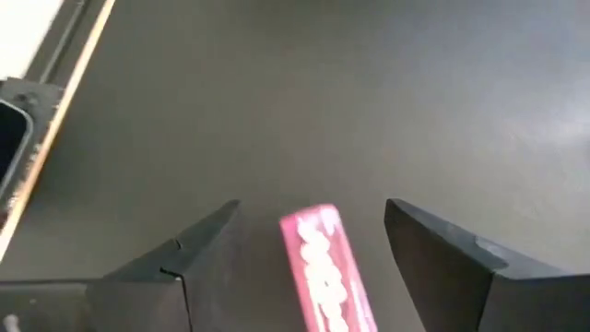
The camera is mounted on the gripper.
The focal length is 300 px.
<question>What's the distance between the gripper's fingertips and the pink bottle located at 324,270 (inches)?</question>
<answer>Estimated at 0.8 inches.</answer>
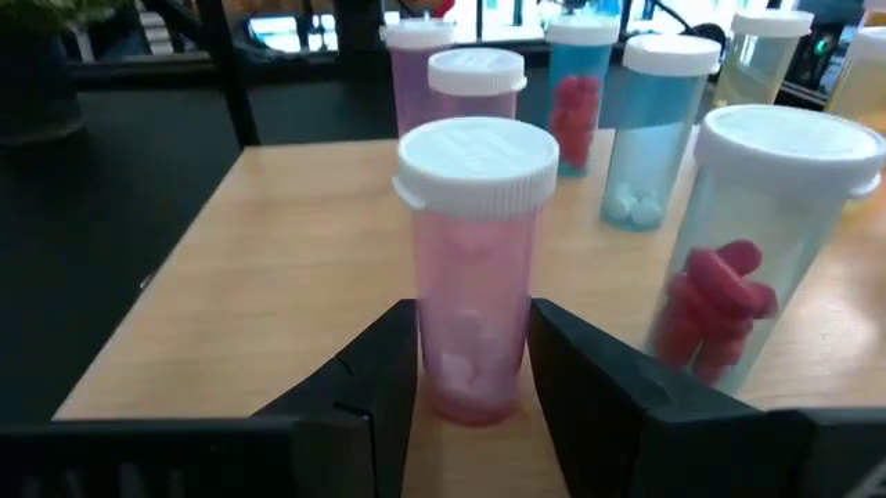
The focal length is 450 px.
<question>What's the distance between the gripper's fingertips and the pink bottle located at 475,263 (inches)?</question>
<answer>Estimated at 1.5 inches.</answer>
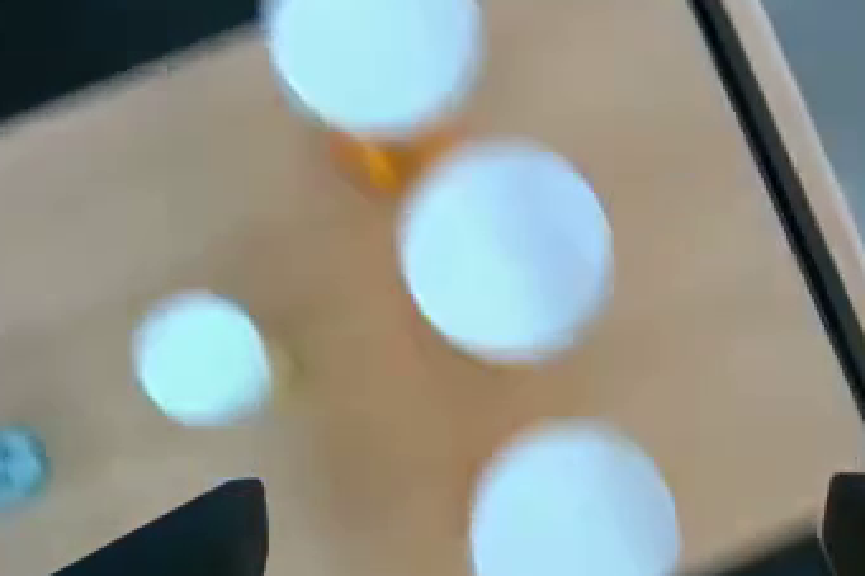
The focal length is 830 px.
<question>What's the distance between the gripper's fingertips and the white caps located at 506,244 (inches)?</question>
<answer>Estimated at 3.3 inches.</answer>
